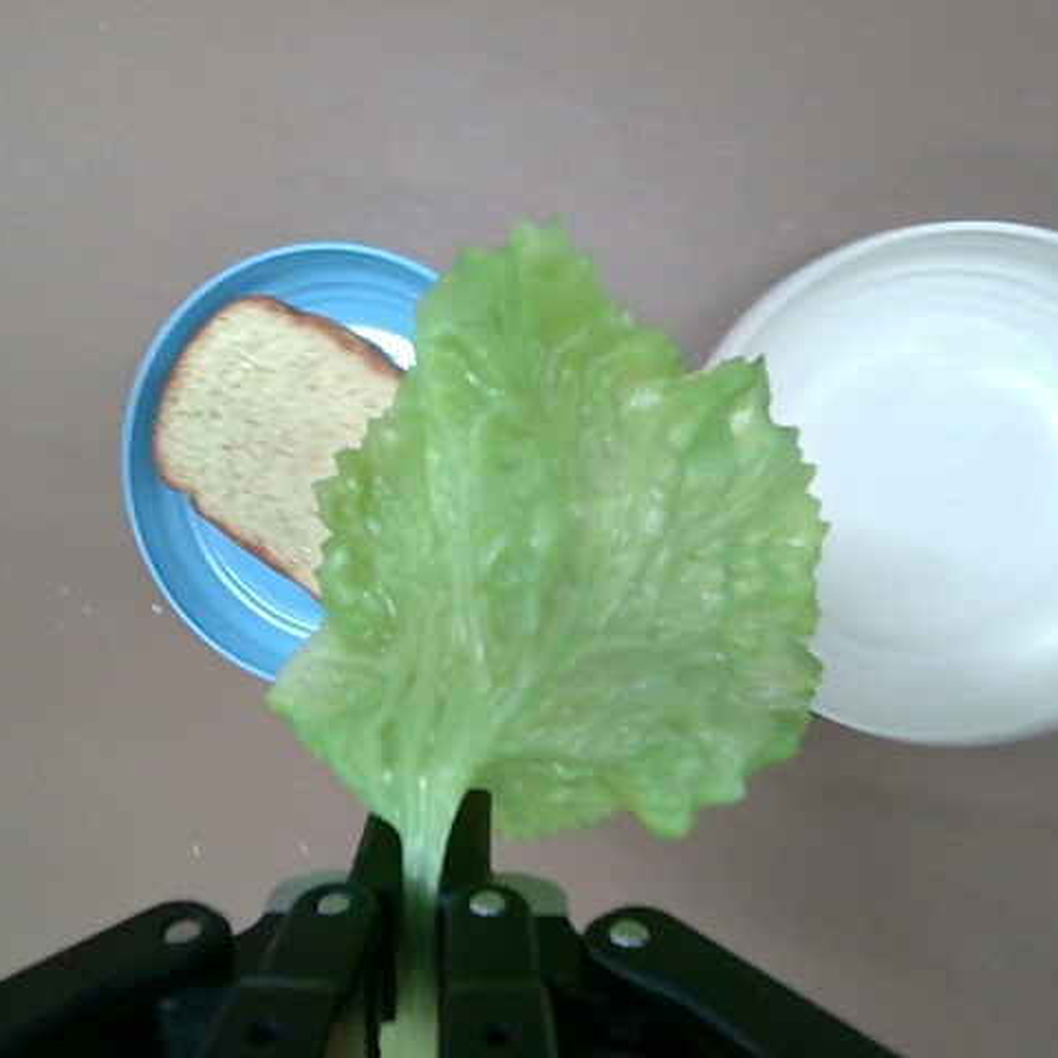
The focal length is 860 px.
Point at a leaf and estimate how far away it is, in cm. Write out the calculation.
Pixel: (563, 554)
Endpoints: (401, 836), (714, 369)
Apparent span = √((714 − 401)² + (836 − 369)²) = 562 px
True span ≈ 9.3 cm
Distance from the camera = focal length × true span / apparent span = 860 × 9.3 / 562 = 14.2 cm
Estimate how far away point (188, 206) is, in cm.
39.8
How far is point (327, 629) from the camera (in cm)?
14.8
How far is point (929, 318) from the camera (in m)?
0.332
